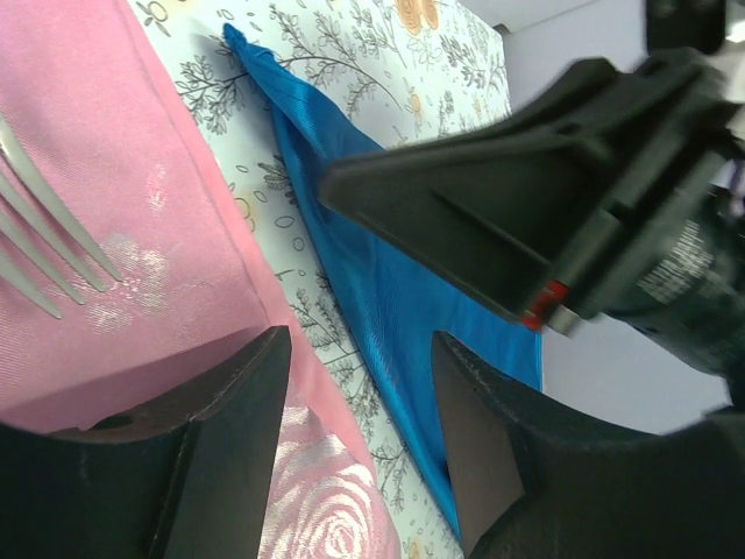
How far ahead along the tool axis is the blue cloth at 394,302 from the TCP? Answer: 0.066 meters
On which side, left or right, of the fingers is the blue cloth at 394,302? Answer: right
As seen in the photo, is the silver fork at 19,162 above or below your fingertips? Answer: above
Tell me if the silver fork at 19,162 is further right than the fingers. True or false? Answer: false
